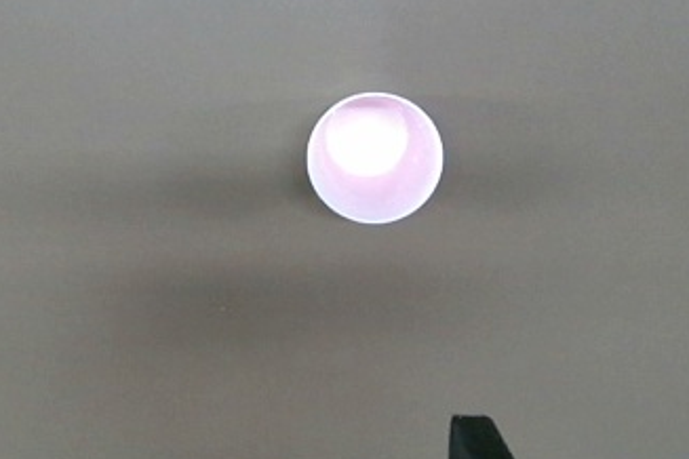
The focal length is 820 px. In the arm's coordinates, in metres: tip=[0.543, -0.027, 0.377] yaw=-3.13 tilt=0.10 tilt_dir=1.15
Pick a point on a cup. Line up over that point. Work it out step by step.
Cup: at (376, 156)
Going straight down, the gripper lands at: (272, 116)
Gap right in the image ≈ 0.069 m
Gap up in the image ≈ -0.027 m
Image right, in the arm's axes = (cos(yaw), sin(yaw)) = (cos(-3.13), sin(-3.13)) = (-1.000, -0.012)
Image up, in the arm's axes = (-sin(yaw), cos(yaw)) = (0.012, -1.000)
Move = gap right × image right + gap up × image up = 0.069 × (-1.000, -0.012) + (-0.027) × (0.012, -1.000) = (-0.069, 0.026) m
Goal = tip + move = (0.543, -0.027) + (-0.069, 0.026) = (0.474, -0.001) m
Distance to move = √((-0.069)² + 0.026²) = 0.074 m
Lined up to begin with (within 0.02 m)? 0.074 ≥ 0.02, so no
